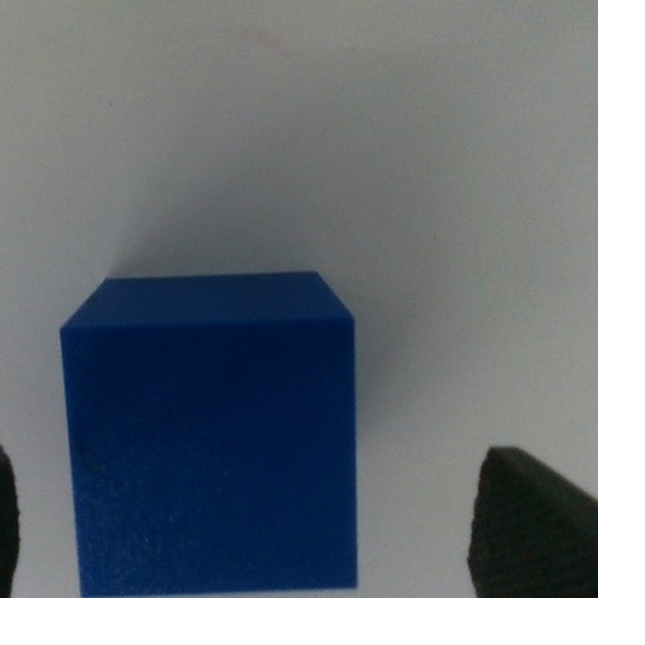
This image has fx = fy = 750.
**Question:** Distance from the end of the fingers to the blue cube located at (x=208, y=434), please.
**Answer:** 19 mm

